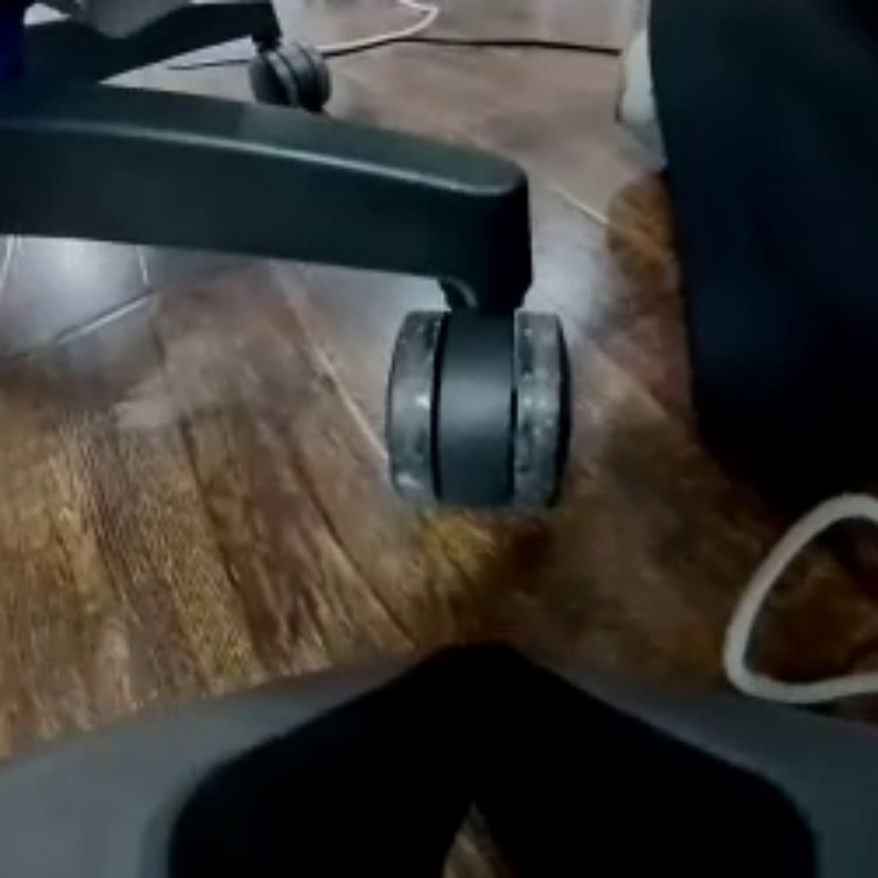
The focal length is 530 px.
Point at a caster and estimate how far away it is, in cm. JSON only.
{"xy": [480, 404], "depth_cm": 13.0}
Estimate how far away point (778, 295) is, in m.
0.183
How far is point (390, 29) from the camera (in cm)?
58.5
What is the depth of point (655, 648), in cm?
14.2
